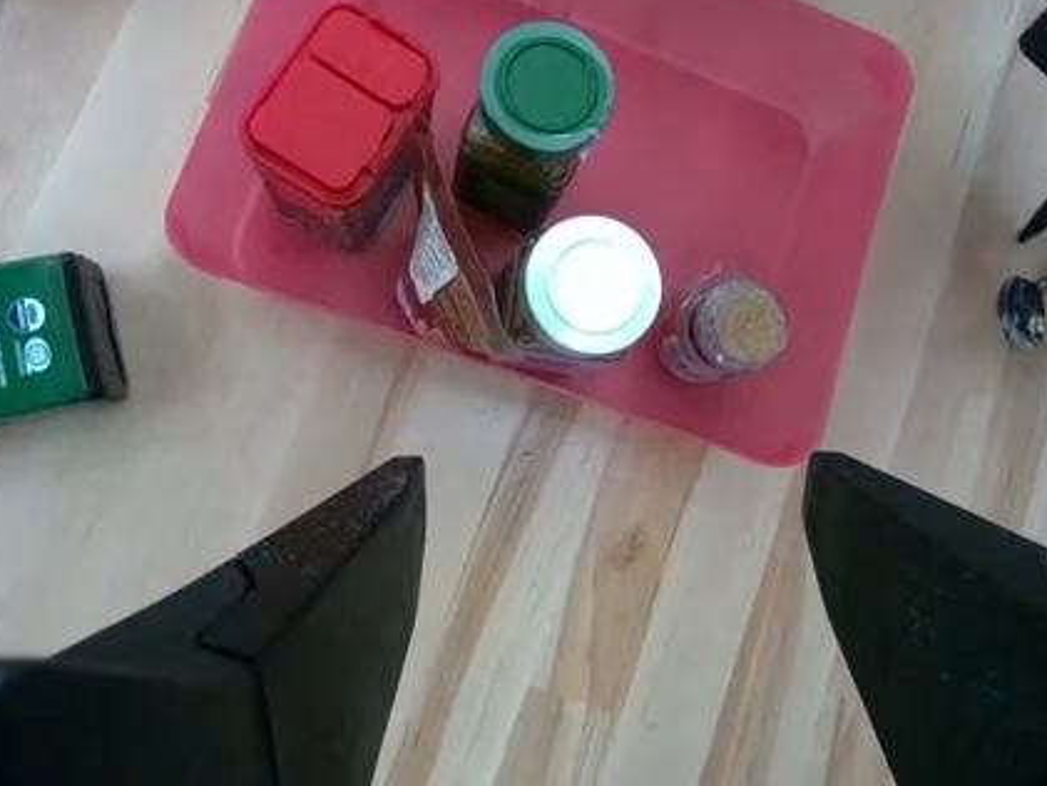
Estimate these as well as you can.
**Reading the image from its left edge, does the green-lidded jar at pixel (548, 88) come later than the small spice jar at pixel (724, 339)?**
no

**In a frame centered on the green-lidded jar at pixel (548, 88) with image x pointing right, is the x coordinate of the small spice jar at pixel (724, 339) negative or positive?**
positive

